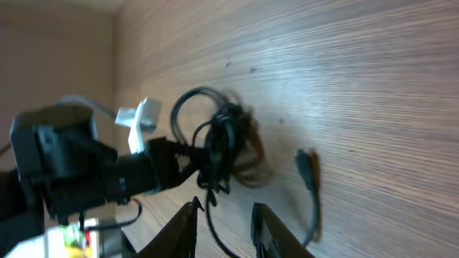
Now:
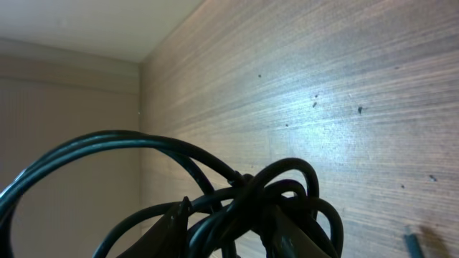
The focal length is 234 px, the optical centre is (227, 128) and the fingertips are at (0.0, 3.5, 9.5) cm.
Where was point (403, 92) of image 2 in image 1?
[275, 58]
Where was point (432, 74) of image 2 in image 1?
[289, 46]
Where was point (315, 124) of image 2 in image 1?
[227, 80]
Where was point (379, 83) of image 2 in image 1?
[263, 50]
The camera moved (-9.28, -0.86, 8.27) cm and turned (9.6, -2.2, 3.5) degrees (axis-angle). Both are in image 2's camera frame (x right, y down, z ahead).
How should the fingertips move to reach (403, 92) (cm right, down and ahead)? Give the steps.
Match in image 1: (275, 58)
Lens distortion: small
Without the rotation = (275, 58) rotated by (-9.6, 2.2, -3.5) degrees = (279, 96)
Shift in x = 279 - 403 = -124 px
Pixels from centre = 279 - 227 = 52 px
Depth = (focal length * move right - pixels from centre * move ahead) / shift = (234 * (-9.28) - 52 * 8.27) / (-124) = (-2171.52 - 430.04) / (-124) = -2601.56 / (-124) = 21.0 cm
Right of the camera ≈ 16.1 cm
Down from the camera ≈ -3.3 cm
From the fingertips = (right, down, depth) - fingertips = (16.1, -3.3, 21.0) - (0.0, 3.5, 9.5) = (16.1, -6.8, 11.5) cm
Between the fingers? no
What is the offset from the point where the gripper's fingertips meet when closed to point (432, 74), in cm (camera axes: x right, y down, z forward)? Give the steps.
Match in image 1: (289, 46)
Lens distortion: small
Without the rotation = (289, 46) rotated by (-9.6, 2.2, -3.5) degrees = (292, 84)
Shift in x = 292 - 432 = -140 px
Pixels from centre = 292 - 227 = 65 px
Depth = (focal length * move right - pixels from centre * move ahead) / shift = (234 * (-9.28) - 65 * 8.27) / (-140) = (-2171.52 - 537.55) / (-140) = -2709.07 / (-140) = 19.4 cm
Right of the camera ≈ 17.3 cm
Down from the camera ≈ -4.5 cm
From the fingertips = (right, down, depth) - fingertips = (17.3, -4.5, 19.4) - (0.0, 3.5, 9.5) = (17.3, -8.0, 9.9) cm
Between the fingers? no
